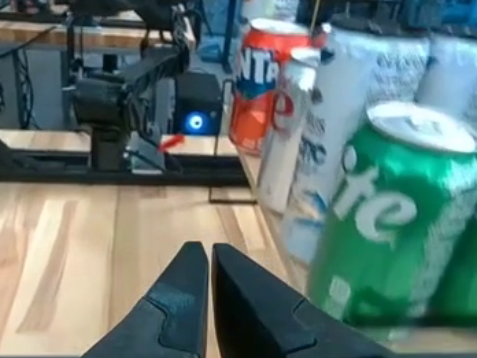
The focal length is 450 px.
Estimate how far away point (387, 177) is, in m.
0.20
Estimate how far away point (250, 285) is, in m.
0.08
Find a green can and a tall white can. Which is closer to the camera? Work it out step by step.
Green can: pixel (411, 188), depth ≈ 19.4 cm
Tall white can: pixel (295, 88), depth ≈ 30.9 cm
Compare the depths: 19.4 < 30.9
Closer to the camera: green can
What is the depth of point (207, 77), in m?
2.39
